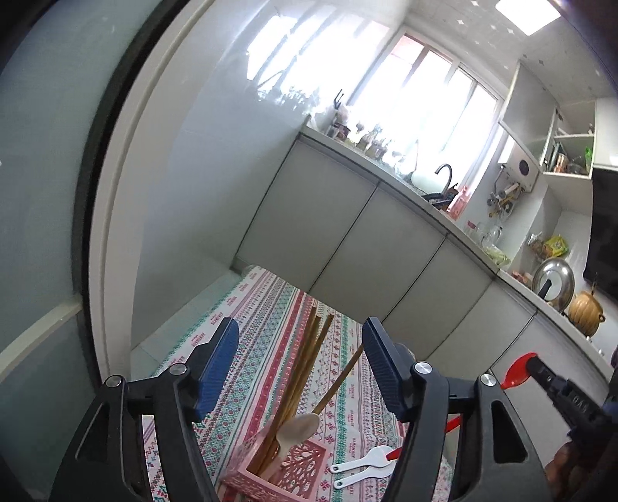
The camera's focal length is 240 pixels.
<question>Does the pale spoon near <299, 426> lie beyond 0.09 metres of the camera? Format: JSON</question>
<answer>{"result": true}</answer>
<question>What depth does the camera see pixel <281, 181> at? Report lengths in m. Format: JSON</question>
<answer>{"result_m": 1.007}</answer>
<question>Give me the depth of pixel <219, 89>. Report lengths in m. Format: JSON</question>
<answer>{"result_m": 0.329}</answer>
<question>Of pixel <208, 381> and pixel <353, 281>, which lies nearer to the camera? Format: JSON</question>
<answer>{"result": "pixel <208, 381>"}</answer>
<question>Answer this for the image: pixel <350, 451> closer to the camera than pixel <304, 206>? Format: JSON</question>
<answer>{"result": true}</answer>
